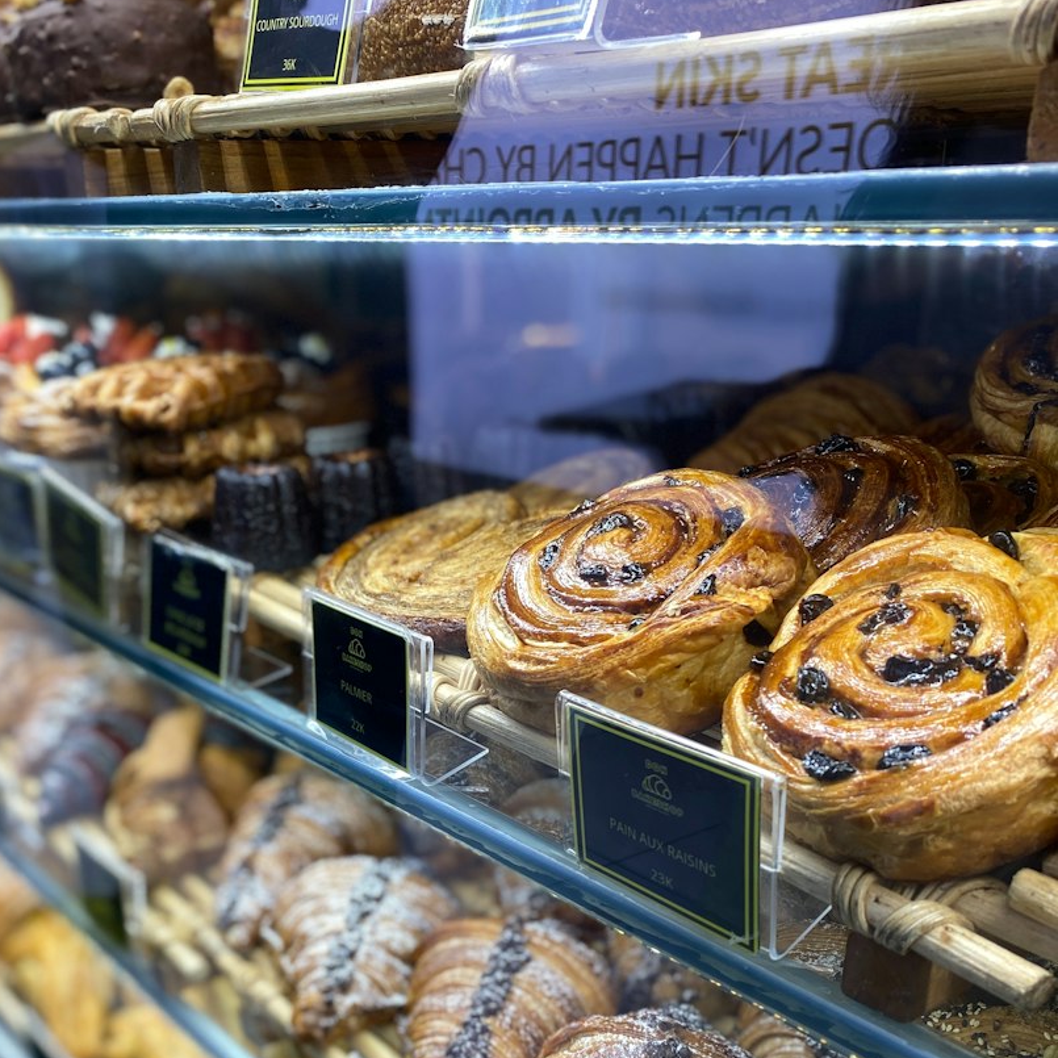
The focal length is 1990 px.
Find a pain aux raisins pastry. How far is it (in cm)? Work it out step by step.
Location: (638, 599)
Opposite edges: (477, 663), (795, 540)
Size in pixels = √((795 - 477)² + (663 - 540)²) = 341 px
Actual size ≈ 10.9 cm
Distance from the camera = focal length × actual size / size in pixels = 1990 × 10.9 / 341 = 63.6 cm
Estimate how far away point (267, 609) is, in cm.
83.1
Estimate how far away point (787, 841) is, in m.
0.575
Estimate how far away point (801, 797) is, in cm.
55.5
